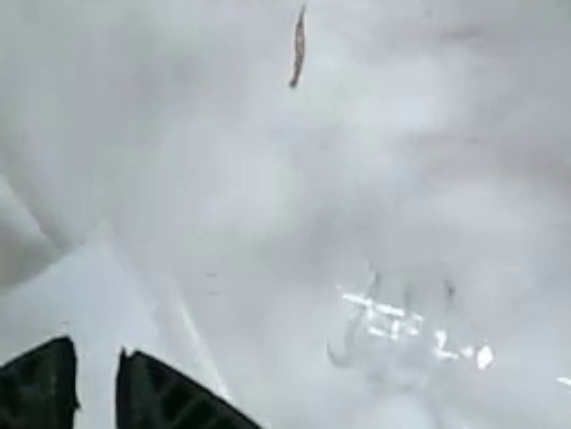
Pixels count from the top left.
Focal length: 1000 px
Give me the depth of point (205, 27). about 7.2 inches
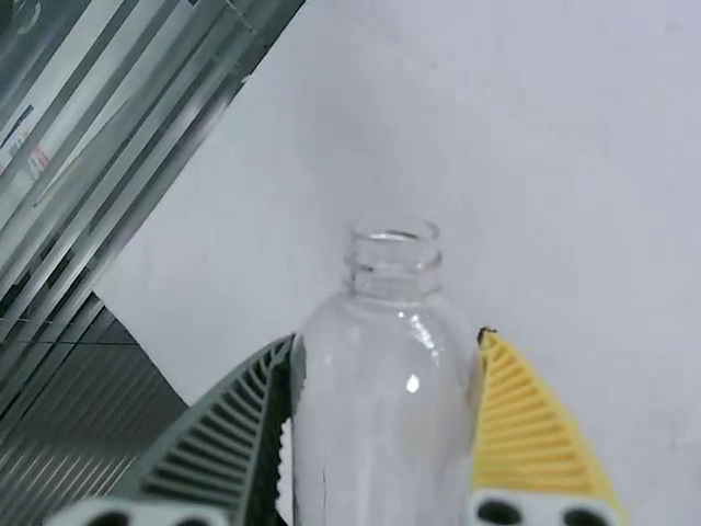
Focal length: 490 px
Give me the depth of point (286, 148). about 13.9 inches
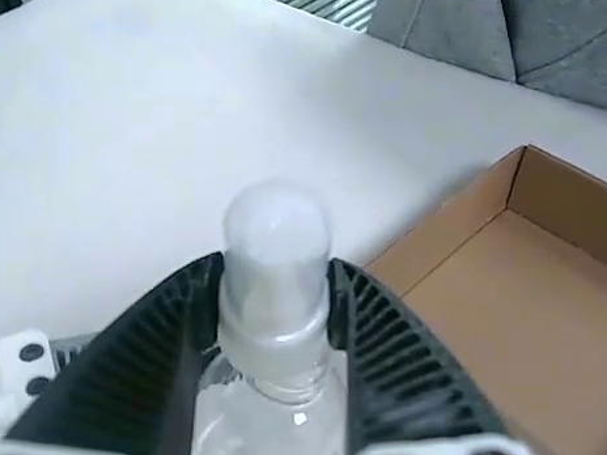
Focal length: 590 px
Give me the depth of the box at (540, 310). about 15.0 inches
